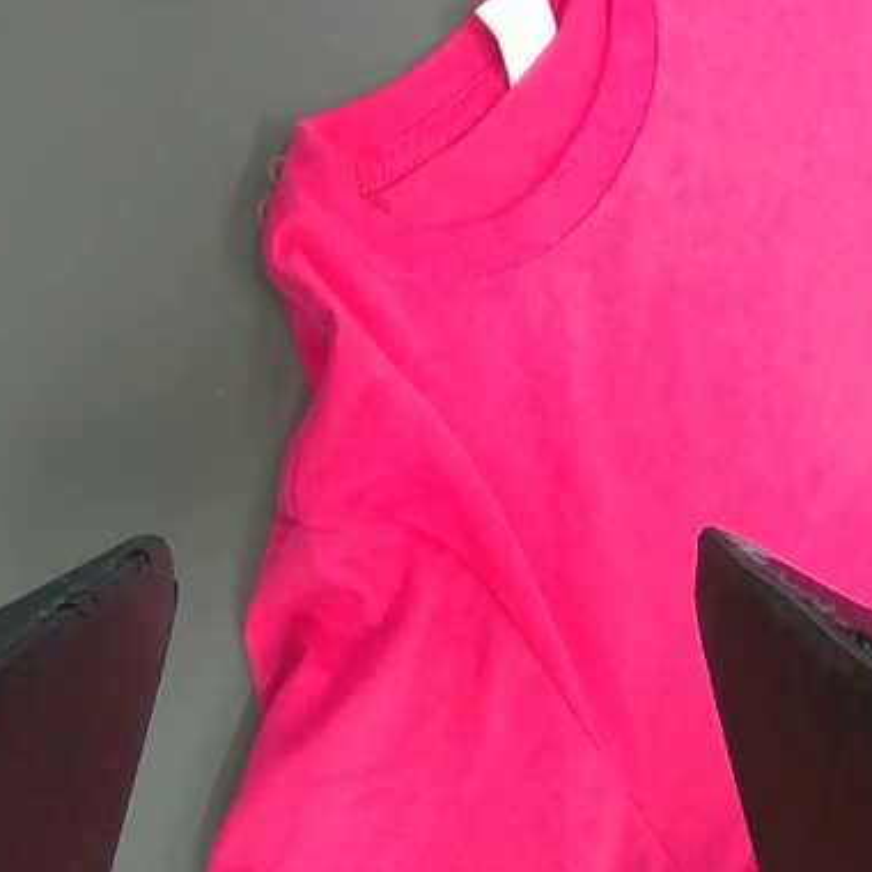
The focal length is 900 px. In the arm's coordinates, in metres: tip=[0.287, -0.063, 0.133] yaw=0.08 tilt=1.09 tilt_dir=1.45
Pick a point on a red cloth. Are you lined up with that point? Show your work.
Red cloth: at (712, 347)
Going straight down, the gripper lands at: (294, 575)
Offset right in the image ~ 0.146 m
Offset up in the image ~ 0.080 m
Image right, in the arm's axes = (cos(yaw), sin(yaw)) = (cos(0.08), sin(0.08)) = (0.997, 0.080)
Image up, in the arm's axes = (-sin(yaw), cos(yaw)) = (-0.080, 0.997)
Move = offset right * image right + offset up * image up = 0.146 * (0.997, 0.080) + 0.080 * (-0.080, 0.997) = (0.139, 0.091) m
Goal = tip + move = (0.287, -0.063) + (0.139, 0.091) = (0.426, 0.028) m
Distance to move = sqrt(0.139**2 + 0.091**2) = 0.166 m
Lined up (within 0.02 m)? 0.166 >= 0.02, so no
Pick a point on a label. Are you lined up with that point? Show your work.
Label: at (512, 26)
Going straight down, the gripper lands at: (294, 575)
Offset right in the image ~ 0.067 m
Offset up in the image ~ 0.180 m
Image right, in the arm's axes = (cos(yaw), sin(yaw)) = (cos(0.08), sin(0.08)) = (0.997, 0.080)
Image up, in the arm's axes = (-sin(yaw), cos(yaw)) = (-0.080, 0.997)
Move = offset right * image right + offset up * image up = 0.067 * (0.997, 0.080) + 0.180 * (-0.080, 0.997) = (0.052, 0.185) m
Goal = tip + move = (0.287, -0.063) + (0.052, 0.185) = (0.339, 0.122) m
Distance to move = sqrt(0.052**2 + 0.185**2) = 0.192 m
Lined up (within 0.02 m)? 0.192 >= 0.02, so no
